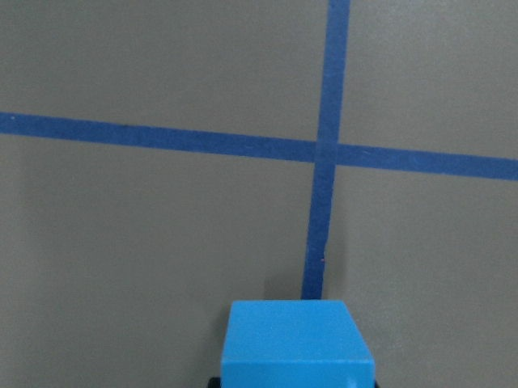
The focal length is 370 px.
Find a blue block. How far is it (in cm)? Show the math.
Location: (283, 343)
Edges: (225, 343), (365, 343)
Size in the image = 365 - 225 = 140 px
Physical size ~ 4.7 cm
Distance = focal length * physical size / size in the image = 370 * 4.7 / 140 = 12.4 cm
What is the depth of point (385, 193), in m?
0.176
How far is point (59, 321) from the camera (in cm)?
18.3
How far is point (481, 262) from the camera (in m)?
0.179
